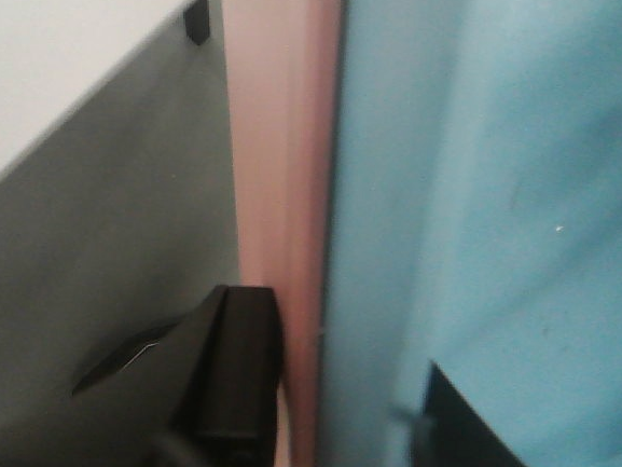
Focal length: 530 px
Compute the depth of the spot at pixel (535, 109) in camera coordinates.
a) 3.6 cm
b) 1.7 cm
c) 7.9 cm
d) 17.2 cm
d
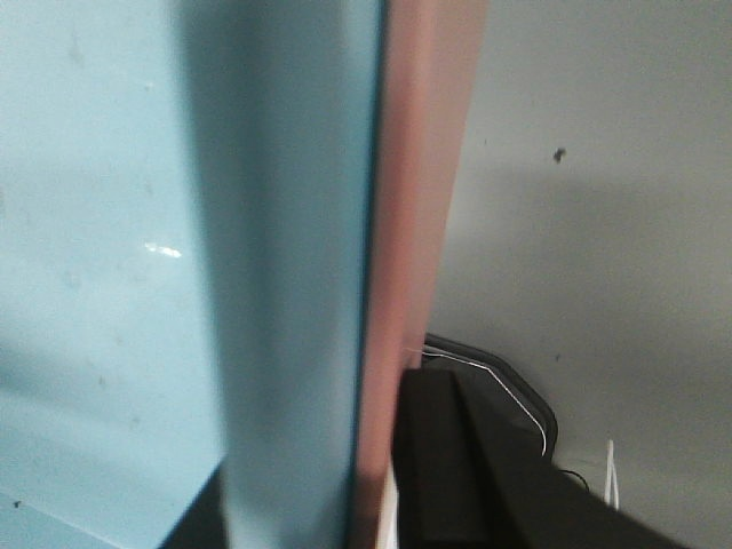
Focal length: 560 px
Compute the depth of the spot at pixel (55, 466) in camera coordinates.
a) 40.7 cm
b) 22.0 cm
b
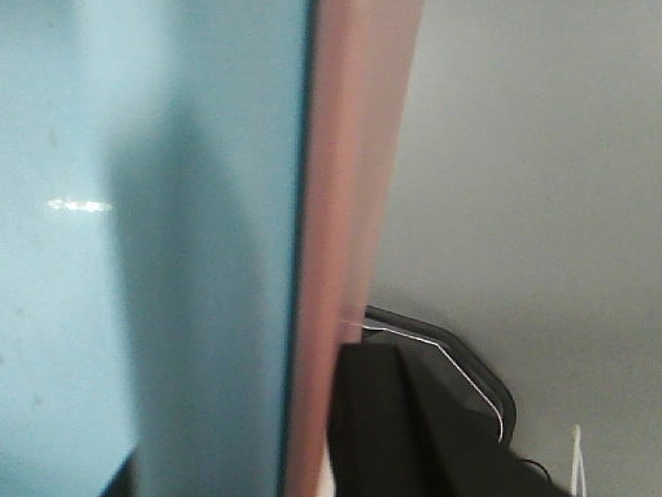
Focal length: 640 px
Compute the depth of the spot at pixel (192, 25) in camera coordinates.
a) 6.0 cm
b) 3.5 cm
a
